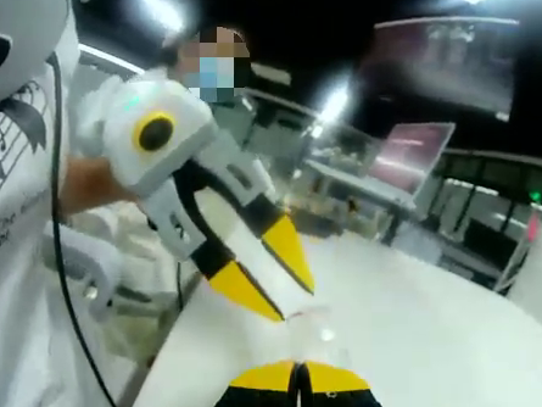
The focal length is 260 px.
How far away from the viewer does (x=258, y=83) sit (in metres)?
3.86

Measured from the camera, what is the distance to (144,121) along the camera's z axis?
0.13m

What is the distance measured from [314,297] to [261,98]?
4078 mm

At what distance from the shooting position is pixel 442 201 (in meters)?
3.47

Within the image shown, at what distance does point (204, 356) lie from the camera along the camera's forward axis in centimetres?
13.2

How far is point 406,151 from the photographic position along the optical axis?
674 millimetres

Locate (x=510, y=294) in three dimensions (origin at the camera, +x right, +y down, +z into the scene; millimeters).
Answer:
(2416, 803, 1632)

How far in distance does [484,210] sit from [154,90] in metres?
4.01

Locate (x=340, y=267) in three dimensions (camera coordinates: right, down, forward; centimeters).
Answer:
(10.2, 9.3, 36.2)

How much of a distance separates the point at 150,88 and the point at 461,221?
4.13 metres

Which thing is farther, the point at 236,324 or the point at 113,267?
the point at 113,267

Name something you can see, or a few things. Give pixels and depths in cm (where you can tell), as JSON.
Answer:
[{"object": "white table", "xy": [471, 391], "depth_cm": 14.4}, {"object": "clear resealable bag", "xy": [319, 329]}, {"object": "black cable", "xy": [74, 321]}]

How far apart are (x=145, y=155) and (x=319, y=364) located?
0.493 ft

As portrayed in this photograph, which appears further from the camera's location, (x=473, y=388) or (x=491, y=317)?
(x=491, y=317)

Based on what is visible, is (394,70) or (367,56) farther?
(367,56)

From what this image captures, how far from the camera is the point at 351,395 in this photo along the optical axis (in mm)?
67

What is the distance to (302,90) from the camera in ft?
12.58

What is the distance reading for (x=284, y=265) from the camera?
151 millimetres
